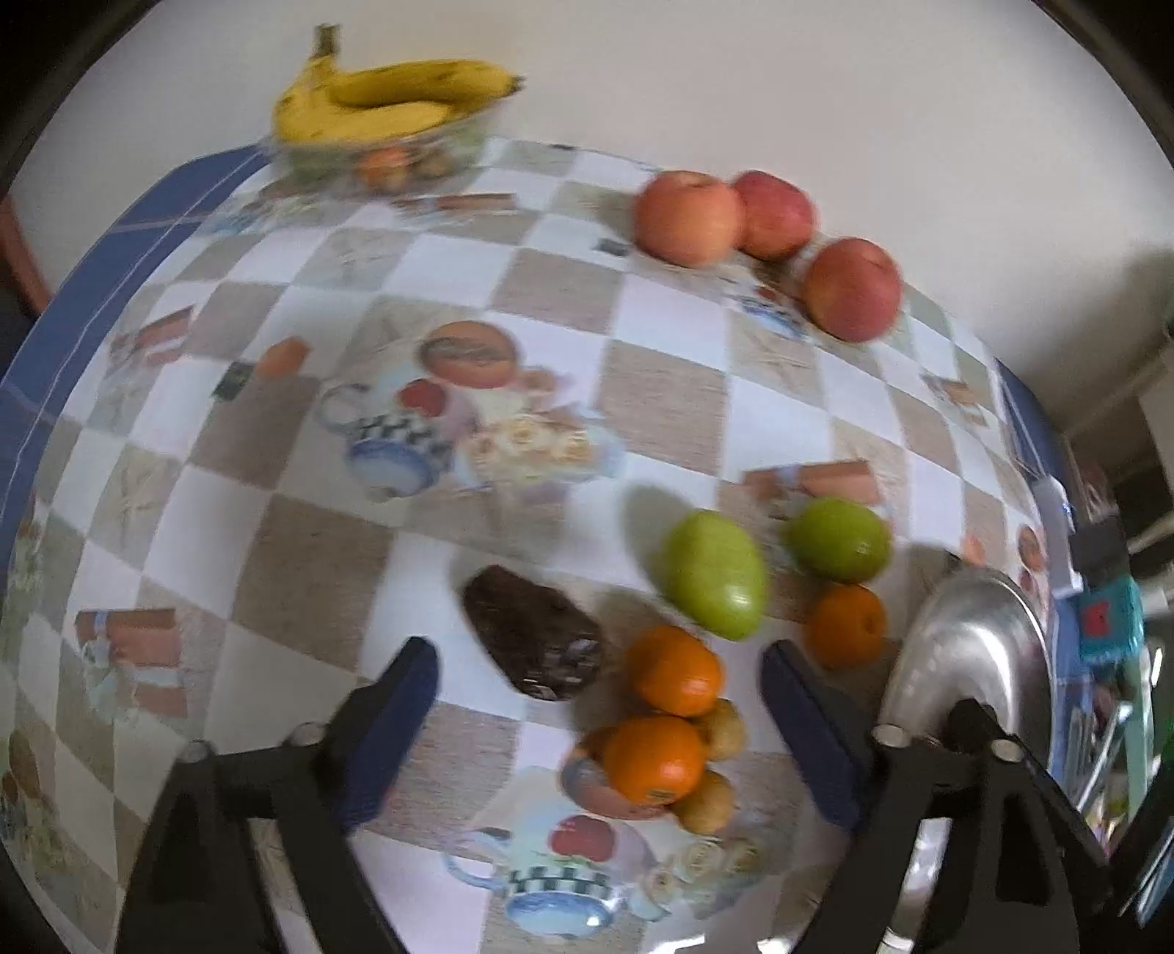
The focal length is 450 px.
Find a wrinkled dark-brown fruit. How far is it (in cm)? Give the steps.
Location: (536, 634)
Opposite edges: (500, 667), (563, 593)
Size in the image = √((563 - 500)² + (667 - 593)²) = 97 px
Real size ≈ 3.4 cm
Distance = focal length · real size / size in the image = 450 · 3.4 / 97 = 15.8 cm
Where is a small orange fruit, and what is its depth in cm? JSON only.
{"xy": [845, 621], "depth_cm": 17.1}
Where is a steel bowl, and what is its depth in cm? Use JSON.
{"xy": [955, 664], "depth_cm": 20.8}
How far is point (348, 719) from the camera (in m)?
0.073
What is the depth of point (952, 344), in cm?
33.0
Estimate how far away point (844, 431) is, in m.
0.238
